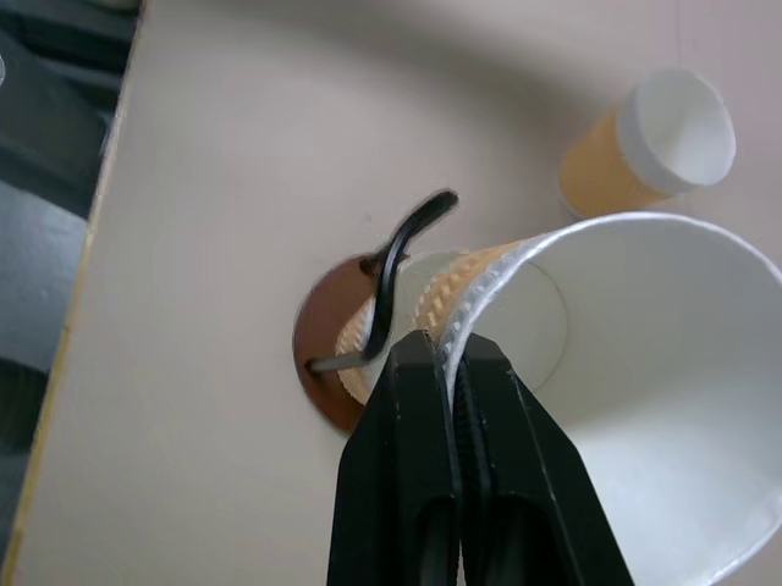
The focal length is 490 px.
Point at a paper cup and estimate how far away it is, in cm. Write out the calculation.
Location: (664, 151)
Edge pixels: (626, 100), (659, 200)
Span in pixels = sqrt((659 - 626)^2 + (200 - 100)^2) = 105 px
Real span ≈ 6.4 cm
Depth = focal length * real span / span in pixels = 490 * 6.4 / 105 = 29.9 cm
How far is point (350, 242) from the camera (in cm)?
29.4
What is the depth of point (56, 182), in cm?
43.3
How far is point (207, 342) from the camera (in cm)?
25.6
